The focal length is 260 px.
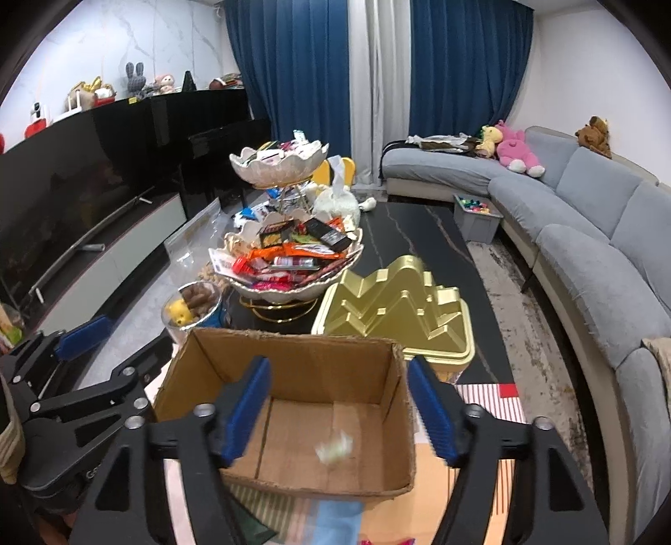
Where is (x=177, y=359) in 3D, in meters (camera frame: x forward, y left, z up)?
(0.229, 0.172, -0.075)

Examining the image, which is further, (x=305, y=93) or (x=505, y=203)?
(x=305, y=93)

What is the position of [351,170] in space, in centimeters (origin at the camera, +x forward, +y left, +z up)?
(111.0, -5.6, 54.6)

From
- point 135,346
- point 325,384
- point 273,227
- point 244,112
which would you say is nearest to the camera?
point 325,384

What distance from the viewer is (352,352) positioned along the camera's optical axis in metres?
0.259

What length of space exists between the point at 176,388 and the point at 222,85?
258.8 centimetres

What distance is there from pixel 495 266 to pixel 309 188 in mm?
1112

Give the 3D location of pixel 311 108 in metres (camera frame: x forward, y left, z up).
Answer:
(1.952, 0.258, 1.661)

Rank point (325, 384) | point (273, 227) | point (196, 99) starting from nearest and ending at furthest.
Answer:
point (325, 384) → point (273, 227) → point (196, 99)

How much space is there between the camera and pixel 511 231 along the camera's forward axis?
3.957ft

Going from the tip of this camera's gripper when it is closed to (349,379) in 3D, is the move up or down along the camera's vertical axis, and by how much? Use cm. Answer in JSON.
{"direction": "down", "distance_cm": 7.0}

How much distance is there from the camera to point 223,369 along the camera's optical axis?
0.303 m

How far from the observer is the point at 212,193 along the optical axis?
1.825 meters

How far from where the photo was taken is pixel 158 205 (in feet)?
3.983

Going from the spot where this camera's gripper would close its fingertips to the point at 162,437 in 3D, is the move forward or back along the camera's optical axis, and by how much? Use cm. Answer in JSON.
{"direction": "back", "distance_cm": 7.1}

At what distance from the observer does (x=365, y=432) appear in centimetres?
30.3

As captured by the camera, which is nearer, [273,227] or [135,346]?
[273,227]

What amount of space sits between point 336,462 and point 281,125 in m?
2.598

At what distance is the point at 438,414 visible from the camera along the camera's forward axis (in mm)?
75

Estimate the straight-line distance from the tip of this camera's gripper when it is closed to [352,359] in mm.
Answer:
142

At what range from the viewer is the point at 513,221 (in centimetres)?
117.1

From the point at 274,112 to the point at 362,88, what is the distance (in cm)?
87.2

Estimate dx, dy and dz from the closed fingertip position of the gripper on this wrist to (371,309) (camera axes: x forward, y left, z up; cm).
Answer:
(16.7, -3.6, 1.3)

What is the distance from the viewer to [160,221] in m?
1.225

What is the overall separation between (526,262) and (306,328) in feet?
4.528

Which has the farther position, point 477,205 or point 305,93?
point 305,93

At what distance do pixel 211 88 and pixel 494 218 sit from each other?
255.4cm
